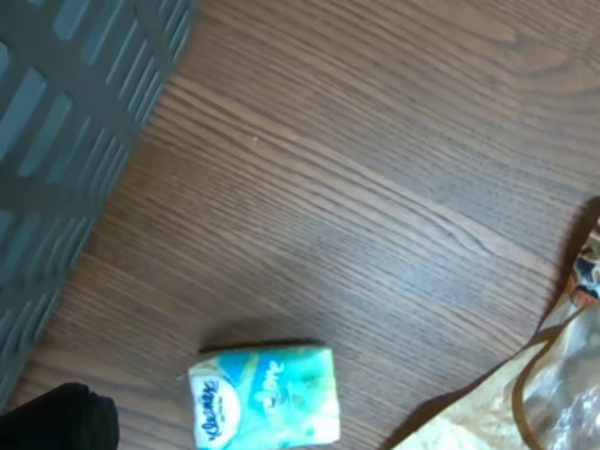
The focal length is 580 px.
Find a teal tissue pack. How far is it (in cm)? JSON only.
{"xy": [265, 401], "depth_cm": 29.9}
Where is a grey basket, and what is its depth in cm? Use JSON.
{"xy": [4, 4], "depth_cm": 12.2}
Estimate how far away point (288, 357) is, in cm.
30.4
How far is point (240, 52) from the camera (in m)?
0.336
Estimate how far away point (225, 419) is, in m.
0.295
